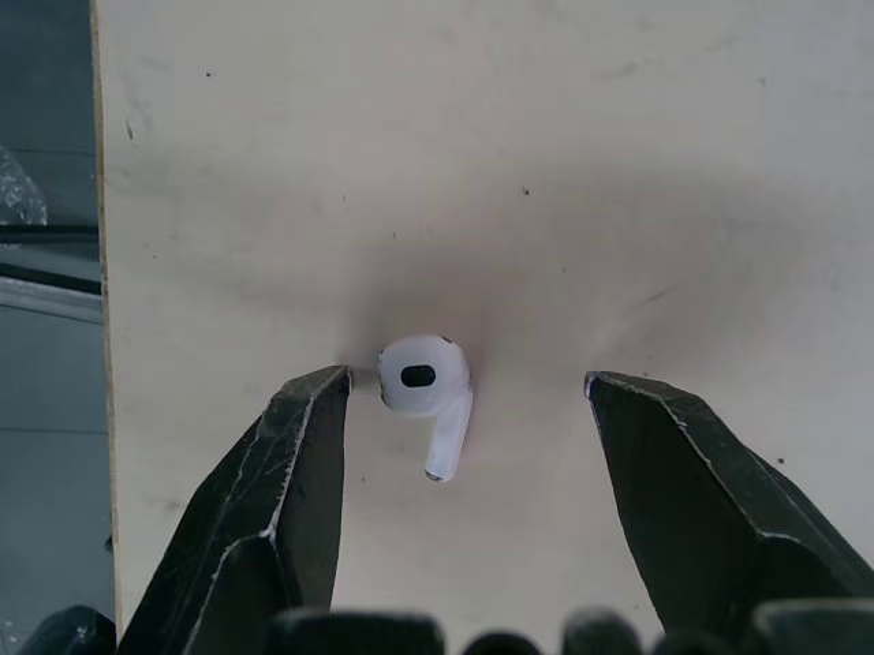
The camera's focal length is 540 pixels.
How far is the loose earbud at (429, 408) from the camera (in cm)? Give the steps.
True size: about 1.5 cm
Endpoints: (397, 412), (472, 403)
Size in pixels = sqrt((472 - 397)^2 + (412 - 403)^2) = 76 px
Distance from the camera = focal length * true size / size in pixels = 540 * 1.5 / 76 = 10.7 cm
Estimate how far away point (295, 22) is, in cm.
8.8
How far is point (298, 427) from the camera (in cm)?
7.5
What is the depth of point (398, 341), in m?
0.103
